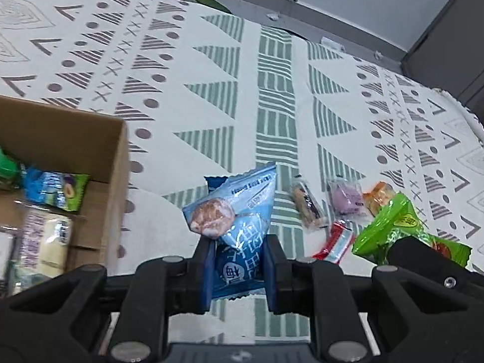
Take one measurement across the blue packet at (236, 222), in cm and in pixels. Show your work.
Actual size ≈ 4.7 cm
Edges: (226, 178), (253, 291)
Size in pixels = √((253 - 226)² + (291 - 178)²) = 116 px
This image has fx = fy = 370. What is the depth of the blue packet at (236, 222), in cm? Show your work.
Depth = focal length · actual size / size in pixels = 370 · 4.7 / 116 = 15.0 cm
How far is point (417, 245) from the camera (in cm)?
15.0
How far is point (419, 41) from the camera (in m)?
1.595
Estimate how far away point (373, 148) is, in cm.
51.6
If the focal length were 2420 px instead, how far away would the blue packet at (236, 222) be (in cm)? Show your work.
Depth = focal length · actual size / size in pixels = 2420 · 4.7 / 116 = 98.1 cm
